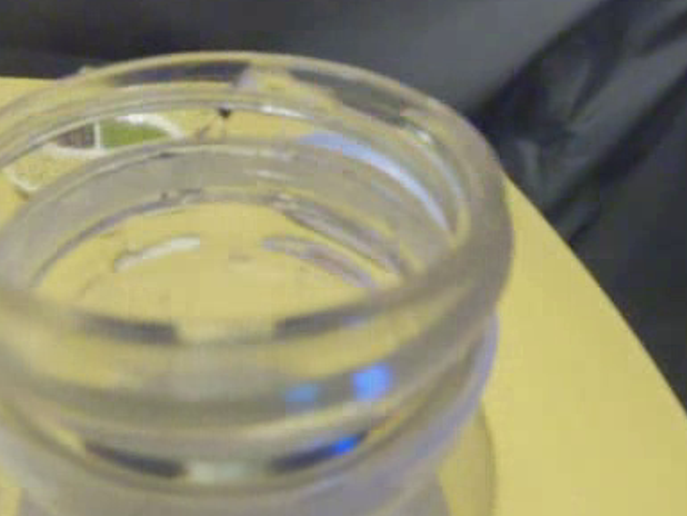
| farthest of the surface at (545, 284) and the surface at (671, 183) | The surface at (671, 183) |
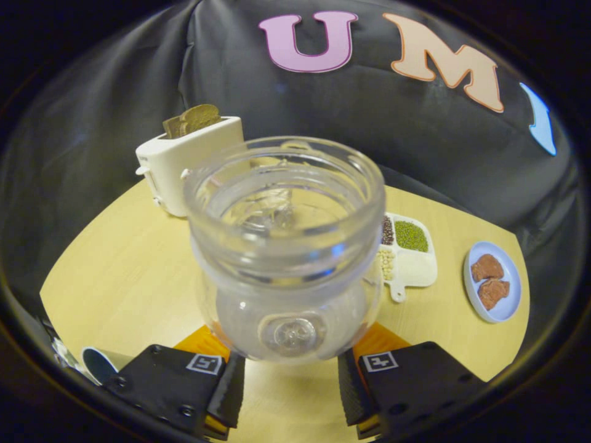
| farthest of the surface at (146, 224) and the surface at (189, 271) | The surface at (146, 224) |
